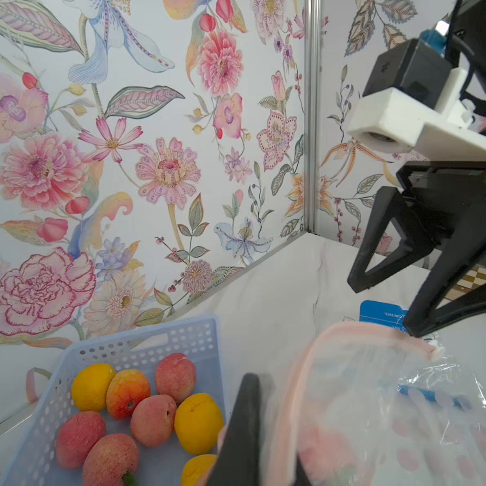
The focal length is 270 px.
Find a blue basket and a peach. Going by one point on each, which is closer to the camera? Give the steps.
Blue basket: at (129, 350), depth ≈ 46.7 cm
Peach: at (154, 412), depth ≈ 37.0 cm
Depths: 37.0 < 46.7
Closer: peach
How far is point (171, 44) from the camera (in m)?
0.53
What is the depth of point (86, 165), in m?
0.47
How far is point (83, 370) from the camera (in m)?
0.42
